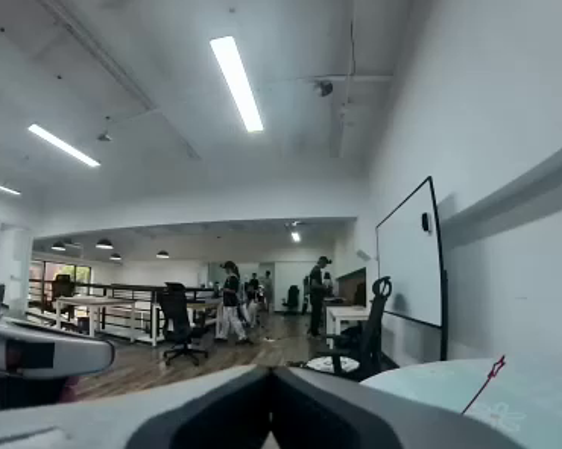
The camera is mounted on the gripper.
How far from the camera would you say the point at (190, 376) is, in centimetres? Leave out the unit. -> 219.5
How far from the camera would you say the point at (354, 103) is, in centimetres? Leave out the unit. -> 261.8
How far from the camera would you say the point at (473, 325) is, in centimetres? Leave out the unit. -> 112.2
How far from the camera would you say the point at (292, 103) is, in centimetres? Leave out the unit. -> 278.8
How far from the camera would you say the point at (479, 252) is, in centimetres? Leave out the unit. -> 116.5
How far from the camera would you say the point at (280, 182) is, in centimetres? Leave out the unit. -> 380.6
